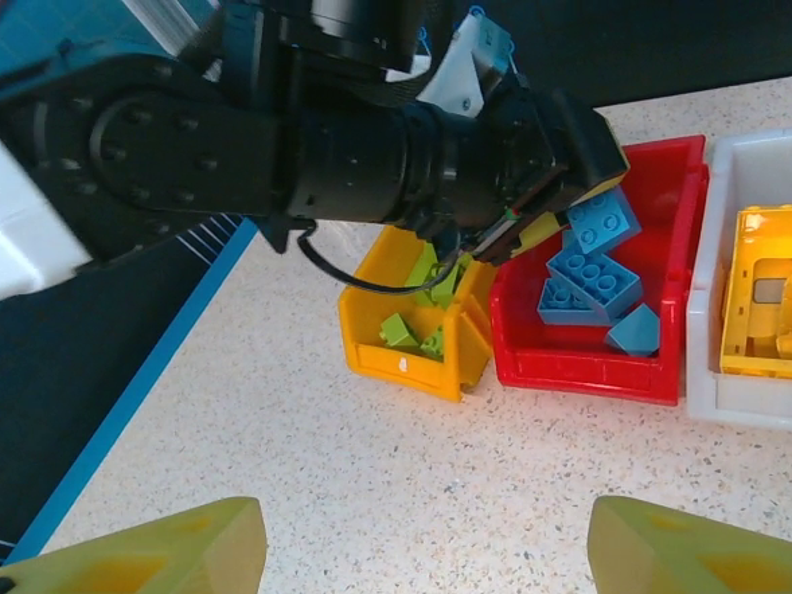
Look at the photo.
**With sorted(objs, key=lambda o: -o.x), would the white bin at column 779, row 167 appear before or after a detection at the image's centre column?**
before

**Which way should the red plastic bin at column 542, row 356 slide to get closer to the centre of the photo, left or right?**
left

